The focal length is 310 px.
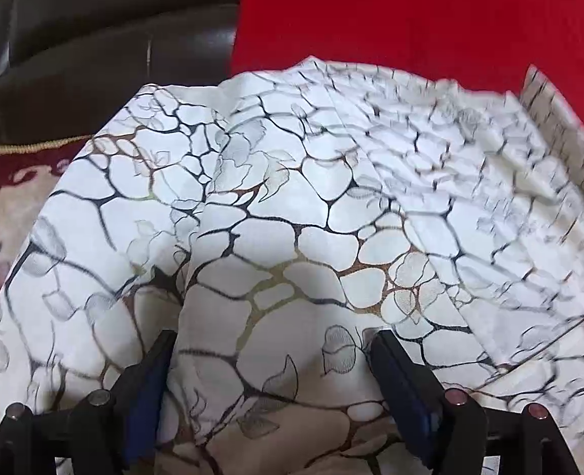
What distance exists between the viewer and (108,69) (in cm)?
35.2

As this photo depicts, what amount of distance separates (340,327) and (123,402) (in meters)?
0.077

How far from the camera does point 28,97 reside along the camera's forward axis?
0.361 meters

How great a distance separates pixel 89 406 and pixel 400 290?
0.121 metres

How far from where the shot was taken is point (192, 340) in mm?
99

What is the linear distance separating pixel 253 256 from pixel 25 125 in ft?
1.856

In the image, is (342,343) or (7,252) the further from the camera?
(7,252)

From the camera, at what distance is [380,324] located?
0.116 meters

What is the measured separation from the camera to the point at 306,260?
12.5 cm

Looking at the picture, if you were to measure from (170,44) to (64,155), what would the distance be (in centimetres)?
20.7

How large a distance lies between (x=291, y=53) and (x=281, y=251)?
33.3cm

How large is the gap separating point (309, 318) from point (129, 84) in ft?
1.391

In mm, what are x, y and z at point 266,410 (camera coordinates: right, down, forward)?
(-8, 56, 90)

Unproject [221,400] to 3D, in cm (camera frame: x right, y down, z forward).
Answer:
(-2.3, 5.3, 9.0)

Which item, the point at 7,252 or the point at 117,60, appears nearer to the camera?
the point at 7,252

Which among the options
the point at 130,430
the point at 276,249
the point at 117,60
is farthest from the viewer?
the point at 117,60

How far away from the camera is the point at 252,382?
0.311 ft

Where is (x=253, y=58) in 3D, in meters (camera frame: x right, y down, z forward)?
(-0.046, -0.231, 0.350)

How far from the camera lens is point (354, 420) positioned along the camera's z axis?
87mm

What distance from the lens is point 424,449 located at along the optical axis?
0.061 metres

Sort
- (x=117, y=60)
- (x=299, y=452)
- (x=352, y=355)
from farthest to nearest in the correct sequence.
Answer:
(x=117, y=60)
(x=352, y=355)
(x=299, y=452)

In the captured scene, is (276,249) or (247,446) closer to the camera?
(247,446)

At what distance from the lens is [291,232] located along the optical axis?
132mm
